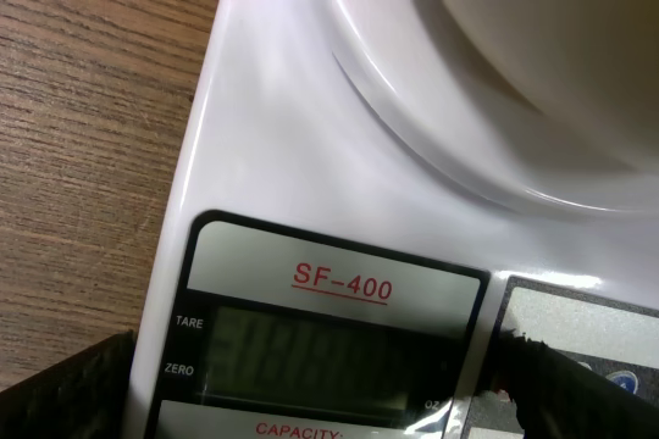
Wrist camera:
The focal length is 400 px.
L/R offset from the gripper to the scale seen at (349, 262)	0.5 cm right
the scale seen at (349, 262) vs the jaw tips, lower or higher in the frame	higher
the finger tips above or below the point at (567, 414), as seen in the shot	above
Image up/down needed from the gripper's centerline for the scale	up
